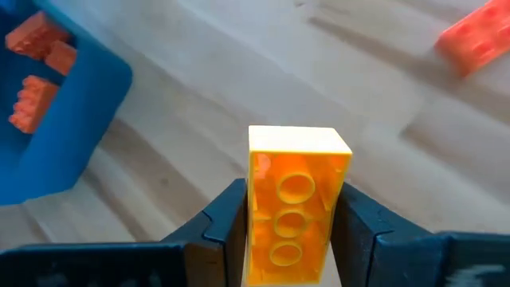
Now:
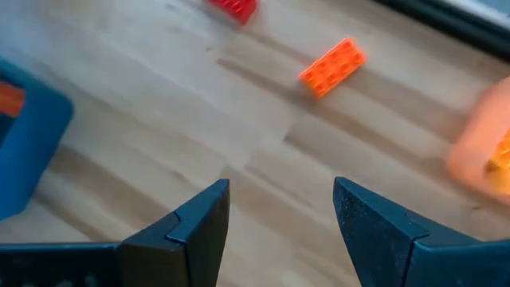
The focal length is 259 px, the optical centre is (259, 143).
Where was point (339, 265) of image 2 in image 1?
out of view
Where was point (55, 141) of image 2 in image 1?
[109, 114]
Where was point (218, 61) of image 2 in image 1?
[311, 20]
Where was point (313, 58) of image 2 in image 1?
[464, 9]
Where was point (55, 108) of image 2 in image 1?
[111, 74]
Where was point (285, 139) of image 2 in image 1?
[403, 134]
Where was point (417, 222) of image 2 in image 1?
on the gripper
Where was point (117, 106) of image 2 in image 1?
[179, 77]
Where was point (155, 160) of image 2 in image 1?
[216, 147]
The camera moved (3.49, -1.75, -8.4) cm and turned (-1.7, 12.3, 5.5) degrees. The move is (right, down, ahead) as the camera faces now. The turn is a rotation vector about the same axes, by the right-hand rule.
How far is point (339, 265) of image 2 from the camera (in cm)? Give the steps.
Match in image 1: out of view, so can't triangulate
Estimated depth ≈ 29.0 cm
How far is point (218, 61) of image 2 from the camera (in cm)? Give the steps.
Match in image 1: (311, 20)
Lens distortion: small
With the camera's turn undone = (311, 20) rotated by (1.7, -12.3, -5.5) degrees = (243, 11)
Parallax in y = 11 − 61 = -50 px
Pixels from centre = 11 − 143 = -132 px
Depth = (focal length × move down − pixels from centre × move ahead) / parallax = (259 × (-1.75) − (-132) × (-8.4)) / (-50) = (-453.25 − 1108.8) / (-50) = -1562.05 / (-50) = 31.2 cm
